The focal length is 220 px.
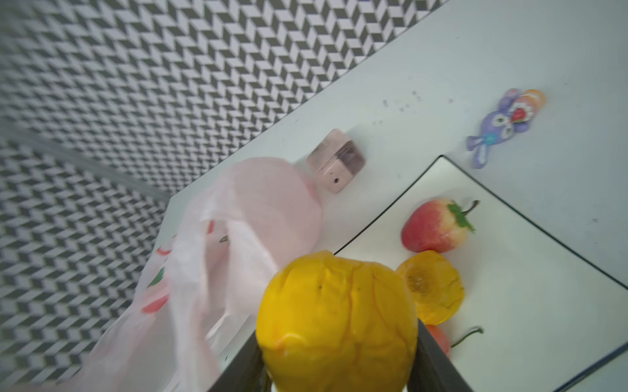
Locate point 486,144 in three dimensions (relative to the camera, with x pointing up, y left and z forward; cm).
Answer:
(5.9, -18.6, 25.2)

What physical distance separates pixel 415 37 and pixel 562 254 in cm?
38.6

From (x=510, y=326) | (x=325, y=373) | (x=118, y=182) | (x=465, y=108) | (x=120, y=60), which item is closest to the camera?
(x=325, y=373)

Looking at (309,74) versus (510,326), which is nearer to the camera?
(510,326)

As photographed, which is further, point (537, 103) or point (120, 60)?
point (120, 60)

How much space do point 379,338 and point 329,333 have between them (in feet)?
0.050

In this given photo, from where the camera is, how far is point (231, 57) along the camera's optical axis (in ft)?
1.605

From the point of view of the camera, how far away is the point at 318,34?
1.555ft

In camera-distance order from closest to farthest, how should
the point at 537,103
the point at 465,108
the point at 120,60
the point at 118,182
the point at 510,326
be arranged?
the point at 510,326 < the point at 537,103 < the point at 465,108 < the point at 120,60 < the point at 118,182

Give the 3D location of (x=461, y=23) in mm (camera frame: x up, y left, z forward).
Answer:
(266, -222, 354)

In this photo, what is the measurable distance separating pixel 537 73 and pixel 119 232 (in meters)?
0.996

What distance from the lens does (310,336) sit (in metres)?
0.063

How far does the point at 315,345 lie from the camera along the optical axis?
62 millimetres

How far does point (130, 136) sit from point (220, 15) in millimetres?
425

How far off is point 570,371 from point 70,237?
0.952 meters

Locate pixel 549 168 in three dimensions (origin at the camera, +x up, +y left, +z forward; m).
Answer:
(0.029, -0.227, 0.219)

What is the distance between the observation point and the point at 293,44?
48.4cm

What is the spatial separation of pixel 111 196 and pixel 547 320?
99.4cm

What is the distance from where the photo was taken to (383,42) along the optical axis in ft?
1.457

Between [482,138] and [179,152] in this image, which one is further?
[179,152]

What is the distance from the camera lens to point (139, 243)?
2.266 ft

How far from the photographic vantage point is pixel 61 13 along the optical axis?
0.401m

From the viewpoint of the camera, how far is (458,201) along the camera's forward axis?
25.0 cm
